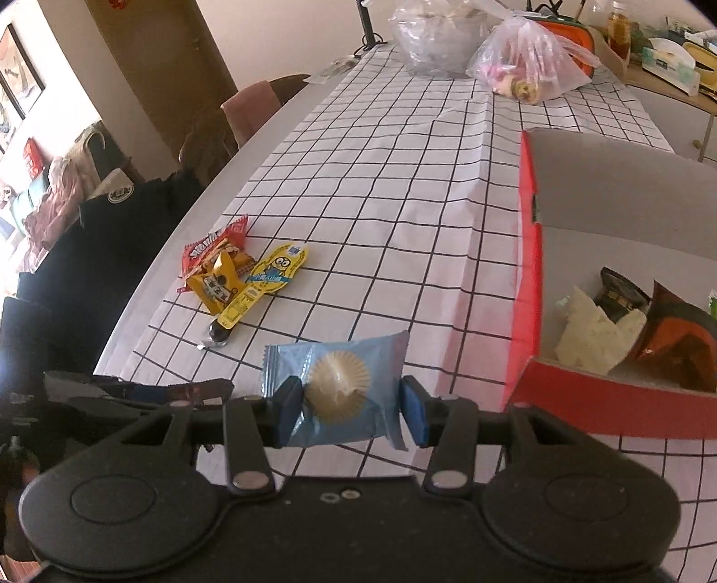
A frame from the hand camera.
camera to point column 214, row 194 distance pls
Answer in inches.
The camera is 19.9 in from point column 214, row 194.
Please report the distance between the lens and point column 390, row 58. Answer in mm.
I'd say 715 mm.
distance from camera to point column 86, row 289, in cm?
Somewhere near 58.6 cm.
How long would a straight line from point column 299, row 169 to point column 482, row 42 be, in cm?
My estimate is 45.5 cm.
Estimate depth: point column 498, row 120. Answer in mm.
Its depth is about 430 mm.
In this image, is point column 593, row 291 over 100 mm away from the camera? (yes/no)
yes
